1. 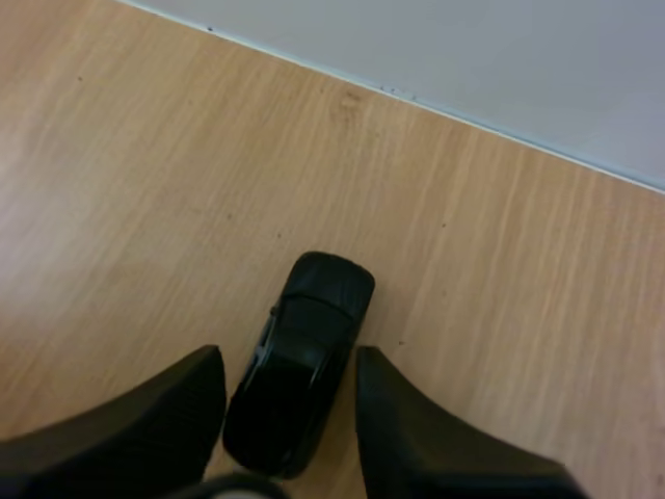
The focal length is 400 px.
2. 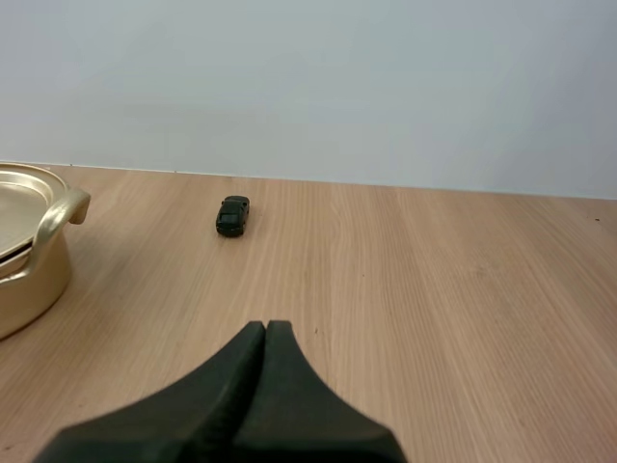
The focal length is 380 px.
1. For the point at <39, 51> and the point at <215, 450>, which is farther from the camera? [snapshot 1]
The point at <39, 51>
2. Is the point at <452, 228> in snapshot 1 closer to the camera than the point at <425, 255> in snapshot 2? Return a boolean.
True
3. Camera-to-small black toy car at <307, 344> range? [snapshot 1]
117 millimeters
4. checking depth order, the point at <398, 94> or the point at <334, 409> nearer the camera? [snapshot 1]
The point at <334, 409>
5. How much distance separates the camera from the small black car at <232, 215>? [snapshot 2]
376 millimeters
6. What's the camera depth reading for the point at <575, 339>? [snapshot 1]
133 millimeters
